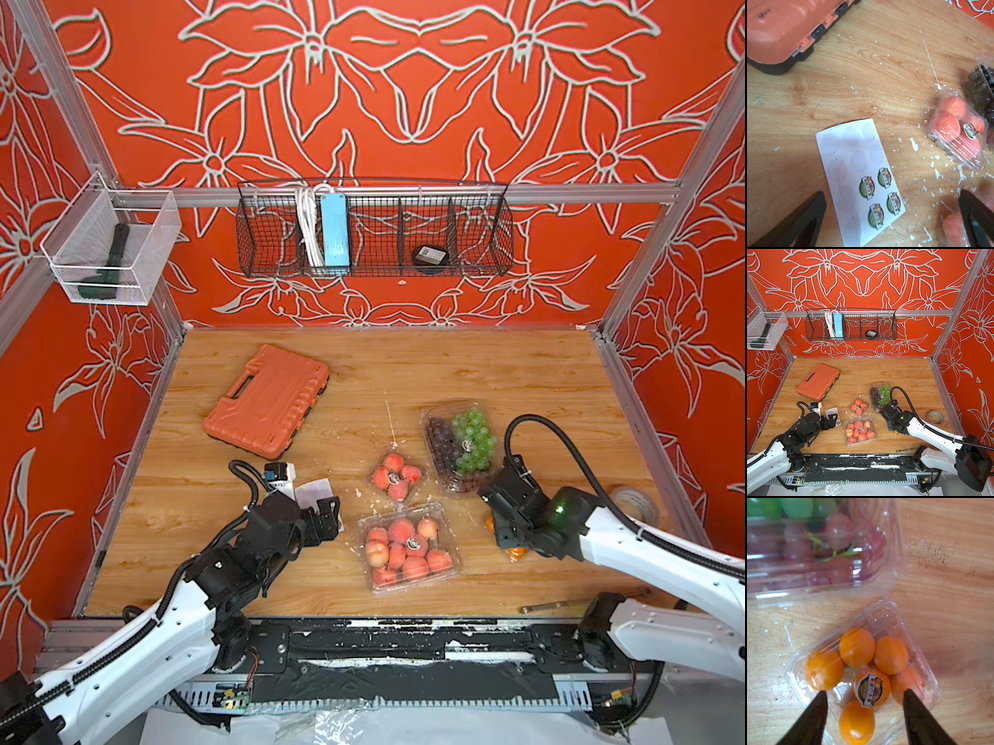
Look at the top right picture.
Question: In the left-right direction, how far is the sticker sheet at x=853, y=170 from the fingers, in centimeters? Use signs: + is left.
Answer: +4.3

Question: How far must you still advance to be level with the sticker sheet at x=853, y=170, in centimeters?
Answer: 5.6

